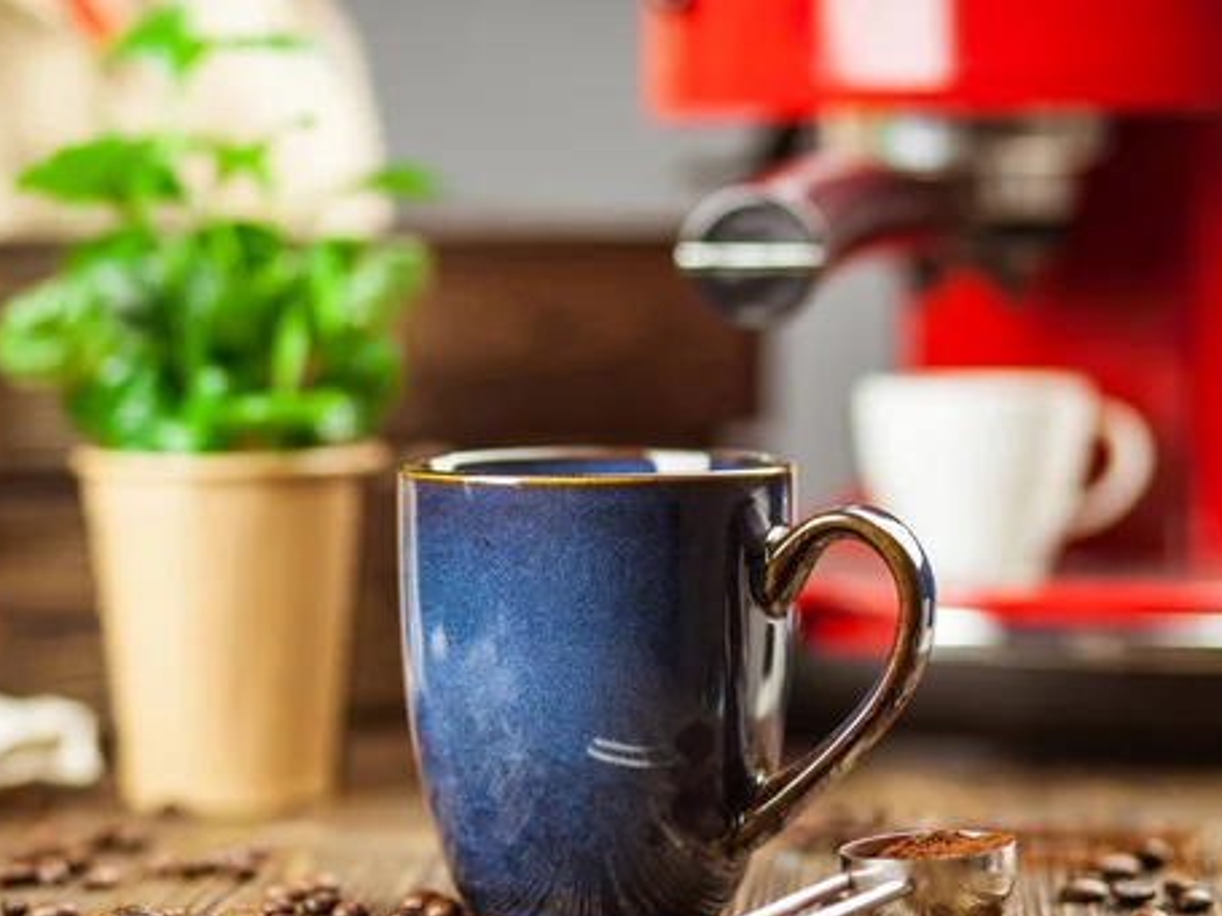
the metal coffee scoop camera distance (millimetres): 851
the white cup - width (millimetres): 88
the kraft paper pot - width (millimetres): 72
